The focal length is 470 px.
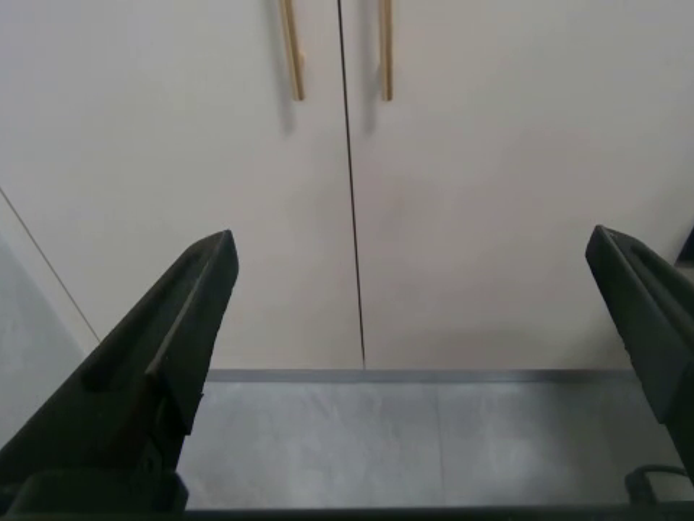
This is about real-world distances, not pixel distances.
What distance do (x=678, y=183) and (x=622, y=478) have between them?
18.55 inches

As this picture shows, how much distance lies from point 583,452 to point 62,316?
0.793 metres

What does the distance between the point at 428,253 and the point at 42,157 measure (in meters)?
0.420

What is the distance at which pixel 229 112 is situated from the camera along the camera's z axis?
1.488ft

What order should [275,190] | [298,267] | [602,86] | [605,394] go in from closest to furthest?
[602,86] → [275,190] → [298,267] → [605,394]

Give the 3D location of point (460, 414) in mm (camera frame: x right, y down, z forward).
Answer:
(192, 261, 783)

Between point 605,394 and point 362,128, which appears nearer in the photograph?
point 362,128

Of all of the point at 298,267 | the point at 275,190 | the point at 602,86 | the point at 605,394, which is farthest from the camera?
the point at 605,394

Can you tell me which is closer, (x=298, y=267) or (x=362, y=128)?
(x=362, y=128)

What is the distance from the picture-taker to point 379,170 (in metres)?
0.491

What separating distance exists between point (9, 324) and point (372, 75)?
50.3cm

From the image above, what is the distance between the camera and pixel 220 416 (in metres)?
0.811

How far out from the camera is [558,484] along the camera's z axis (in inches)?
27.21

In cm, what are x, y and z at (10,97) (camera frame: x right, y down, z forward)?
(-30.6, -14.8, 44.9)

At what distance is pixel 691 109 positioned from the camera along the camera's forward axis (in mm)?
431

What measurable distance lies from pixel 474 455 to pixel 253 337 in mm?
395

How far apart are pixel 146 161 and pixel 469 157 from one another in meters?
0.327

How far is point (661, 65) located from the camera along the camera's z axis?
15.99 inches

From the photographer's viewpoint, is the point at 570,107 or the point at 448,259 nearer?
the point at 570,107

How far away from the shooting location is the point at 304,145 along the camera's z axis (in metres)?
0.475

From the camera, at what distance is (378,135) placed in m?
0.465

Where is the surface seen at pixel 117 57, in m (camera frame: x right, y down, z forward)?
(-0.198, -0.176, 0.422)

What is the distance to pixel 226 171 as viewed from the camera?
49.7 cm
